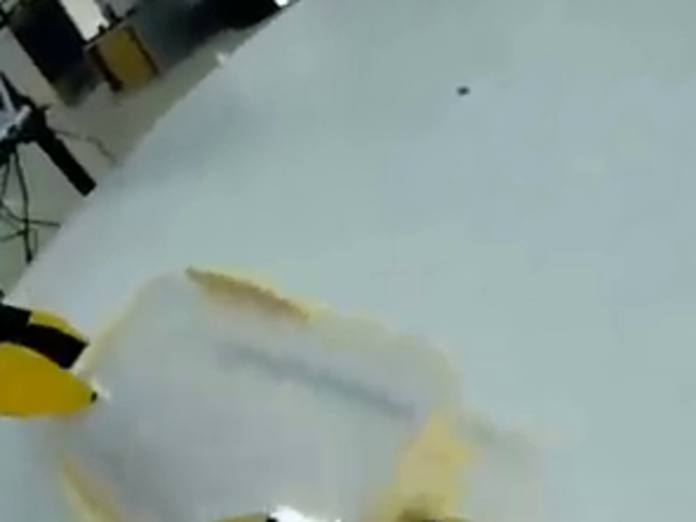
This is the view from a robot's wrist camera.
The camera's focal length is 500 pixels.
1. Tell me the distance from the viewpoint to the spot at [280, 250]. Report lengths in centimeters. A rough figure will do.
33 cm
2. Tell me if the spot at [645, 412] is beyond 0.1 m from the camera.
yes
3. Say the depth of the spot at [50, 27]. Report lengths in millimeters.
4339 mm
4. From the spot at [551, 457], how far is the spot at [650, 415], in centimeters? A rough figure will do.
4 cm
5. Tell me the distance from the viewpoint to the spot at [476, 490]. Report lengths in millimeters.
176 mm
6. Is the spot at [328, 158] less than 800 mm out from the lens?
yes
